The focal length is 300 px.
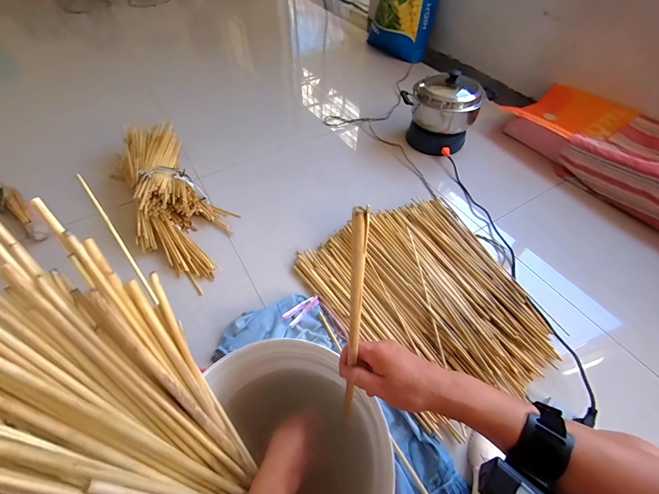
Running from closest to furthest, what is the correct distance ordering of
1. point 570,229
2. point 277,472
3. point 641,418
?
point 277,472, point 641,418, point 570,229

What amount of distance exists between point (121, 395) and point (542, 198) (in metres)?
1.718

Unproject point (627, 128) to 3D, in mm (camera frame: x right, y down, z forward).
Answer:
(1316, -524, 1308)

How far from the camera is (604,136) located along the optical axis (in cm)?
133.6

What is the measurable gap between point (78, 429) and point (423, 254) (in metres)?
0.852

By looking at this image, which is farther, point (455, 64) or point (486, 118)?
point (455, 64)

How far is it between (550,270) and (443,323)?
169.9cm

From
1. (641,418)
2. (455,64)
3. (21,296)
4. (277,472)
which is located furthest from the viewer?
(455,64)

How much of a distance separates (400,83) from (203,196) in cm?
128.6

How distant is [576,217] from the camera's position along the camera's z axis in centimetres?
138.1

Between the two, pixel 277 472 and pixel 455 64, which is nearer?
pixel 277 472

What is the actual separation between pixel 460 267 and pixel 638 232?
0.807 meters

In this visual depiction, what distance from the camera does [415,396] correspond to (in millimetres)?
307

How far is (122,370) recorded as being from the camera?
0.344 meters

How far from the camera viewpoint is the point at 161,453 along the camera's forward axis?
35.3cm

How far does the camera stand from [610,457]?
25.3cm

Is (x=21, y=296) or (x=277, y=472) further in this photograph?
(x=277, y=472)

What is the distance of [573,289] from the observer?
1933 mm

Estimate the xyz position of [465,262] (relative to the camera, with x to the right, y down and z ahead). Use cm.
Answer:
(43.4, 5.1, 94.9)

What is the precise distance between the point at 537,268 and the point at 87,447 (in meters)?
2.408

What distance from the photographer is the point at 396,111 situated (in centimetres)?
151.5

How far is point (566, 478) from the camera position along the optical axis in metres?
0.262

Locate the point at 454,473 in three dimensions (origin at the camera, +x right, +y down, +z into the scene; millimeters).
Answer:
(270, 490, 641)
